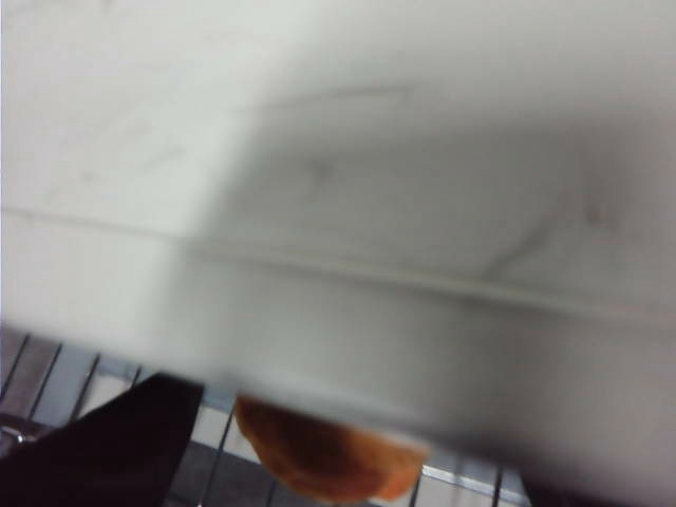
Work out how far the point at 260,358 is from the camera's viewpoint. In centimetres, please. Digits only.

5.4

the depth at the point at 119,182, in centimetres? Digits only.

6.5

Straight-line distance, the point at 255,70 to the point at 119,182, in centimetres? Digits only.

2.4

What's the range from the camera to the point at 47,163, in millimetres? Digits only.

71

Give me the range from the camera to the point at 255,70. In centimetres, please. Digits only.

6.5

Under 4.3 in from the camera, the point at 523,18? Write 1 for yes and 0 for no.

1

